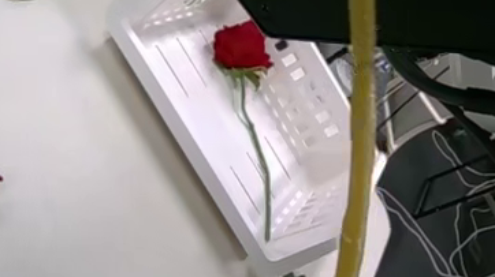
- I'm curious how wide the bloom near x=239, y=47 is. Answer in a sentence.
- The bloom near x=239, y=47 is roughly 72 millimeters across.
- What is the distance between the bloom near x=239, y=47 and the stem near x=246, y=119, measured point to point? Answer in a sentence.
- The estimated distance from the stem near x=246, y=119 to the bloom near x=239, y=47 is 101 millimeters.
